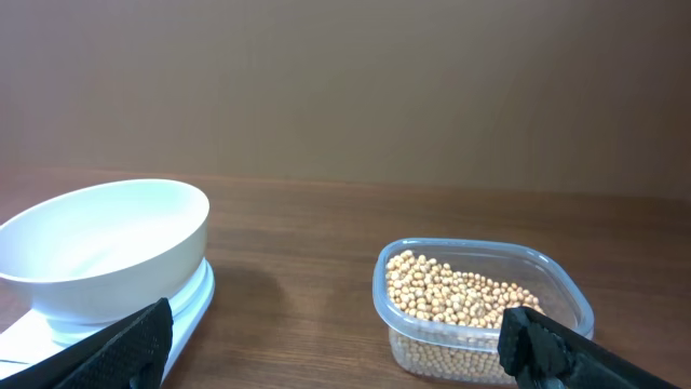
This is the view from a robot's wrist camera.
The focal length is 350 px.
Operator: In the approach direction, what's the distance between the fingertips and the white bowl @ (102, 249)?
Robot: 226 mm more.
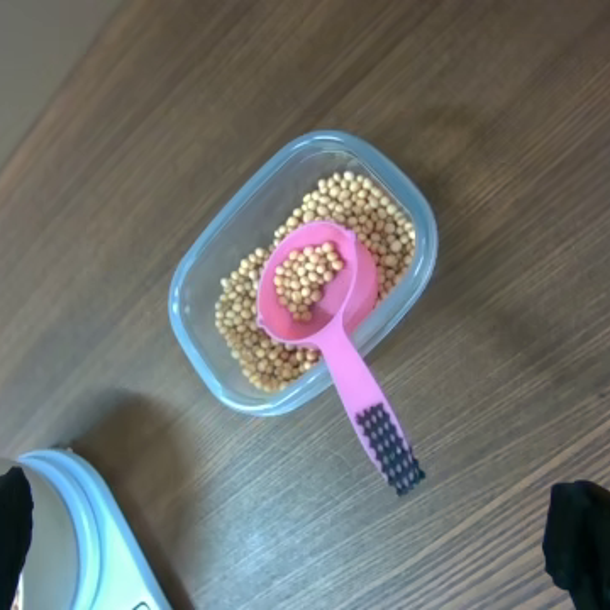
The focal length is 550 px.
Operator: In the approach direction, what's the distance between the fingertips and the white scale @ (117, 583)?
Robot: 206 mm more.
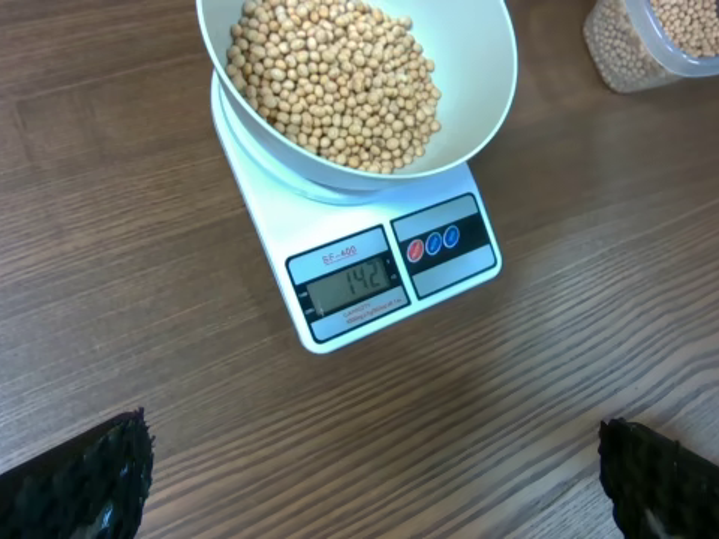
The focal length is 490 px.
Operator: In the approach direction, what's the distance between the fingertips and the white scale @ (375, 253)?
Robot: 211 mm more.
